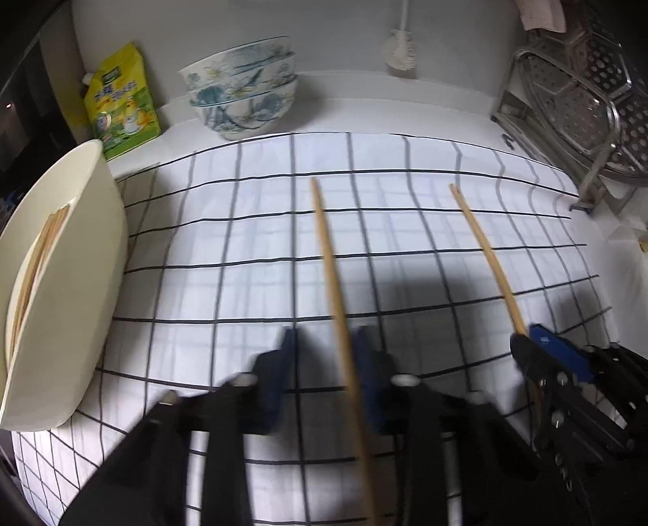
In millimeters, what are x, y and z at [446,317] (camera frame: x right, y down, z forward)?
(73, 27, 133)

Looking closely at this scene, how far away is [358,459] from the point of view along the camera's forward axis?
0.096 metres

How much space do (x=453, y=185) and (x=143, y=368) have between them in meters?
0.271

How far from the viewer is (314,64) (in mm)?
248

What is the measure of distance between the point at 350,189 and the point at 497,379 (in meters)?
0.168

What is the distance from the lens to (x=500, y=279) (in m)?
0.143

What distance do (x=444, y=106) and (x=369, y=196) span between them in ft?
0.908

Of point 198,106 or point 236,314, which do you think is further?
point 198,106

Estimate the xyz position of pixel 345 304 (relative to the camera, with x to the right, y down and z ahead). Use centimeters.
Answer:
(1.2, 1.9, 13.7)

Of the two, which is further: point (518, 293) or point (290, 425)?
point (518, 293)

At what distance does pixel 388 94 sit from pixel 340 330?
1.106 ft

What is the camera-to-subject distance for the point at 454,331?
0.420 ft

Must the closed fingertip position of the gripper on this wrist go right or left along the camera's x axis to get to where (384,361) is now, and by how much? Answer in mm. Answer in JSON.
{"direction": "right", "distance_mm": 24}

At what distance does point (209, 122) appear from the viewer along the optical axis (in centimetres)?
19.4

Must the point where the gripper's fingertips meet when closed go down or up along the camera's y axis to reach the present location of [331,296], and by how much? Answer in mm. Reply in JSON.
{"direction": "up", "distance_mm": 21}

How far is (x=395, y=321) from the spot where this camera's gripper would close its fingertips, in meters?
0.041

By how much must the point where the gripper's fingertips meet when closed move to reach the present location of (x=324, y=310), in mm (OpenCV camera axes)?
(1, -13, 6)

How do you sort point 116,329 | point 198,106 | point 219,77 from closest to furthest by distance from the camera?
point 116,329 < point 219,77 < point 198,106

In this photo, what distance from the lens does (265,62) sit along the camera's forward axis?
0.151 m

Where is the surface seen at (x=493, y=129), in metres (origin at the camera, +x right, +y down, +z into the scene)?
(0.268, -0.225, 0.274)

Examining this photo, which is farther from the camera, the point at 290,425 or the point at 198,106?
the point at 198,106

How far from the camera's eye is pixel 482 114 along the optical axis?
294mm

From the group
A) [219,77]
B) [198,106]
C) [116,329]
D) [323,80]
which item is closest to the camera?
[116,329]

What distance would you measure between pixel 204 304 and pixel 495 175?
257 mm

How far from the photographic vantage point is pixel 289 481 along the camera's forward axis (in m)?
0.090

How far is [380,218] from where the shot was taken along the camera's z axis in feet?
0.556

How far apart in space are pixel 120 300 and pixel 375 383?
17.8cm
